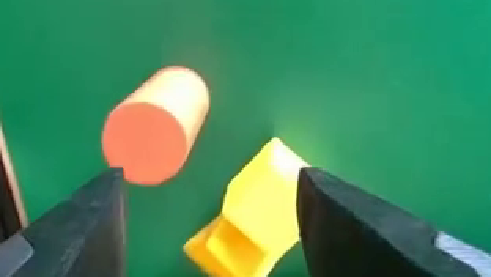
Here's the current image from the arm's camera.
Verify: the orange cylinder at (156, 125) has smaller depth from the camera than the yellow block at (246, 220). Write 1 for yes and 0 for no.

1

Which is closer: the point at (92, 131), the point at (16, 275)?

the point at (16, 275)

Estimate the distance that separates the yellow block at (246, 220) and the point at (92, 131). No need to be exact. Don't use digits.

eight centimetres

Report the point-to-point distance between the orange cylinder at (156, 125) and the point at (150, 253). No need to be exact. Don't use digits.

ten centimetres

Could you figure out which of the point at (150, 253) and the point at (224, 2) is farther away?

the point at (150, 253)

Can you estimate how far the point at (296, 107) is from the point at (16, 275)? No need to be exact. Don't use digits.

seventeen centimetres

